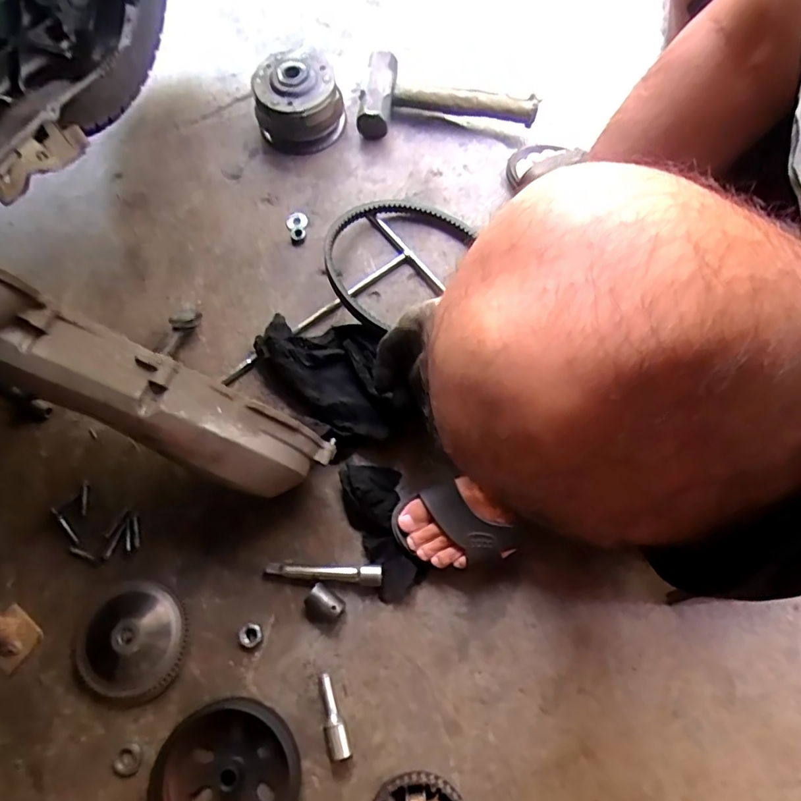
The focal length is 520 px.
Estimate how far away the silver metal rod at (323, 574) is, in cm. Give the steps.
Edge pixels: (265, 574), (382, 576)
Actual size ≈ 12.7 cm
Size in pixels = √((382 - 265)² + (576 - 574)²) = 117 px
Distance = focal length × actual size / size in pixels = 520 × 12.7 / 117 = 56.4 cm
